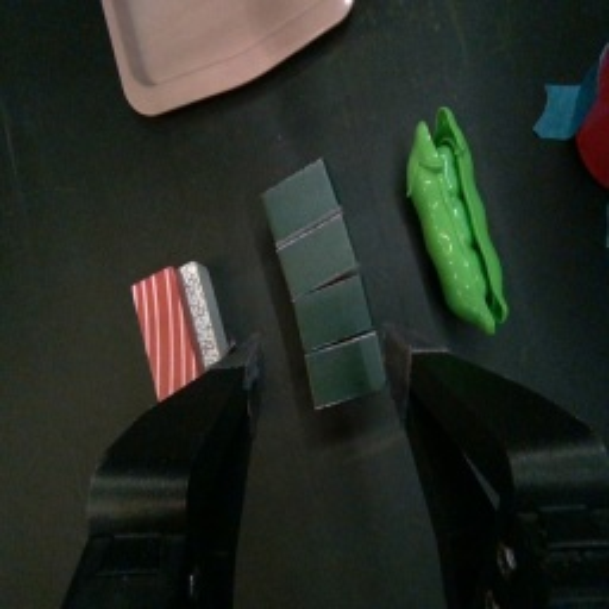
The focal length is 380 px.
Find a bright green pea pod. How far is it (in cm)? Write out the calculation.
Pixel: (443, 191)
Endpoints: (425, 231), (485, 215)
Apparent size = √((485 - 425)² + (231 - 215)²) = 62 px
Real size ≈ 3.1 cm
Distance from the camera = focal length × real size / apparent size = 380 × 3.1 / 62 = 19.0 cm
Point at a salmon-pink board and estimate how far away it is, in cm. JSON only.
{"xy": [170, 53], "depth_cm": 23.5}
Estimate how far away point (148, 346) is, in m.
0.194
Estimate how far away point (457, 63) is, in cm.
22.4
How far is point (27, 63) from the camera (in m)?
0.246
